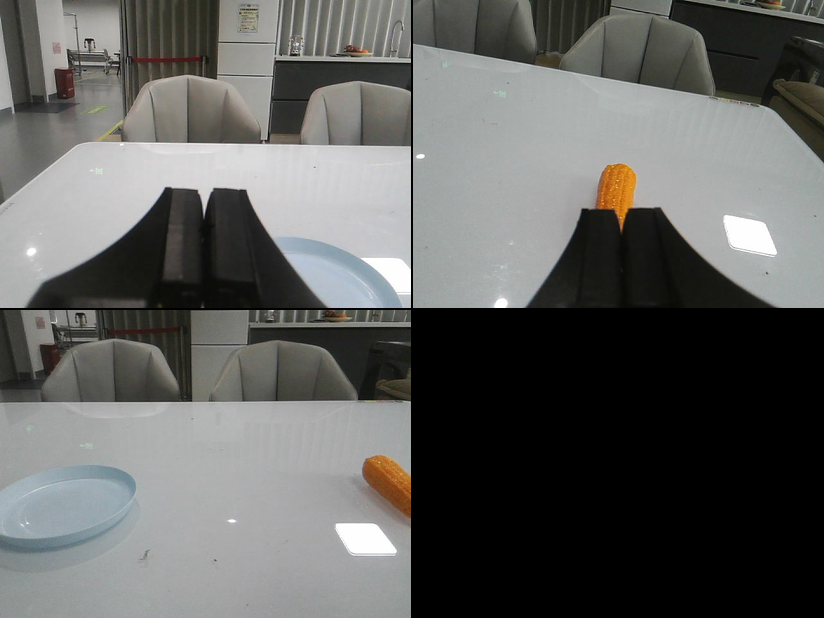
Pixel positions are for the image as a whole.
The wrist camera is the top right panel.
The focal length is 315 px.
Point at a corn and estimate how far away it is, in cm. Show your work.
Position in the image: (616, 185)
Opposite edges: (597, 193), (633, 198)
Apparent size = sqrt((633 - 597)**2 + (198 - 193)**2) = 36 px
Actual size ~ 4.2 cm
Depth = focal length * actual size / apparent size = 315 * 4.2 / 36 = 36.8 cm
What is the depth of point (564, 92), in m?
0.736
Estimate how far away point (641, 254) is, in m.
0.087
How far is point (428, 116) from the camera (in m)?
0.533
